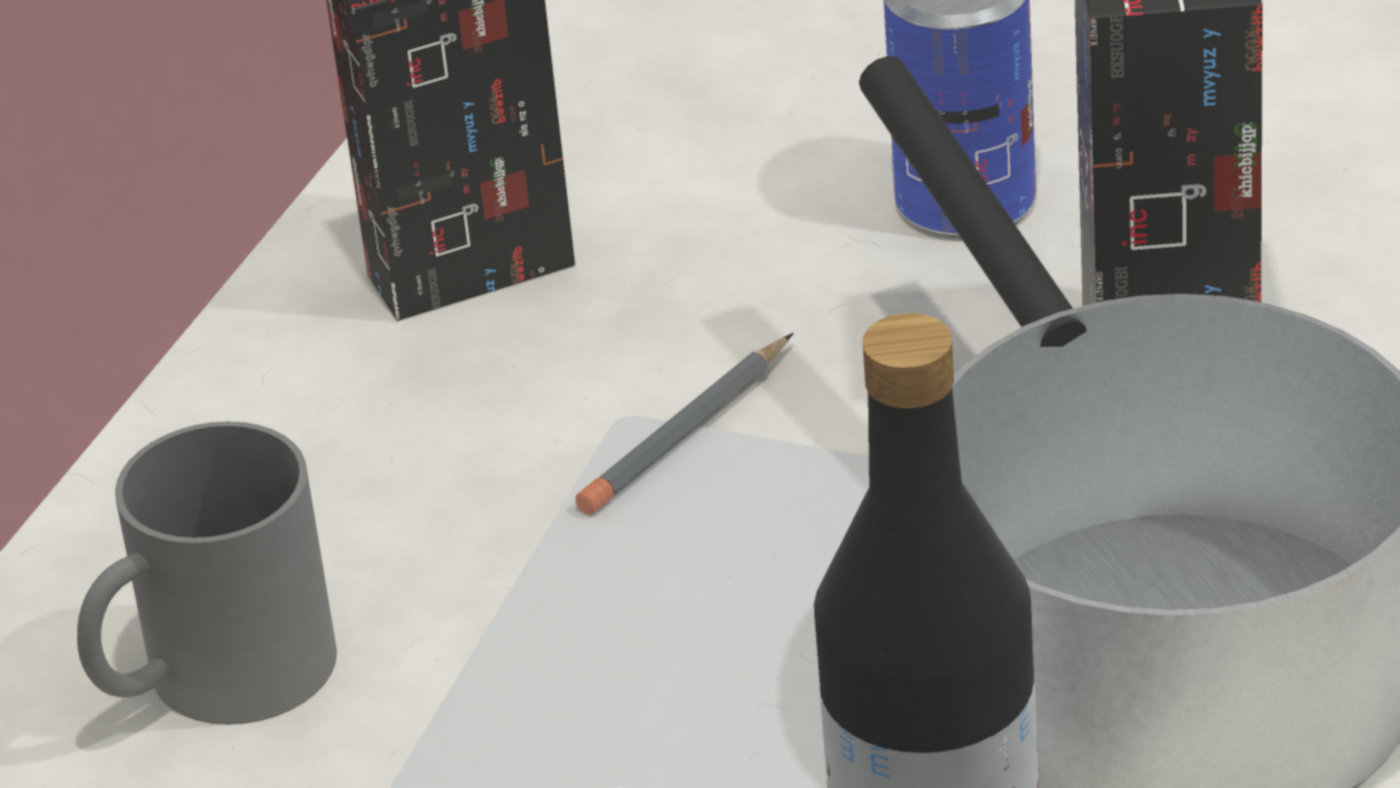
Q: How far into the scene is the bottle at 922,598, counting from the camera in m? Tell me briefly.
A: It's about 1.48 m away.
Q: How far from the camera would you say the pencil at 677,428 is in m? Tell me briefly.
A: Somewhere near 1.89 m.
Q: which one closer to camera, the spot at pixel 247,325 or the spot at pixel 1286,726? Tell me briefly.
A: Pretty sure it's the spot at pixel 1286,726.
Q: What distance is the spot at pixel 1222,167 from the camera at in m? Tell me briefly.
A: It's roughly 1.81 m from the lens.
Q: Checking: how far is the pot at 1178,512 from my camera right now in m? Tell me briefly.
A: It's about 1.82 m away.
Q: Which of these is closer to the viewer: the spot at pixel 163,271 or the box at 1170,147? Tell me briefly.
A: The box at 1170,147.
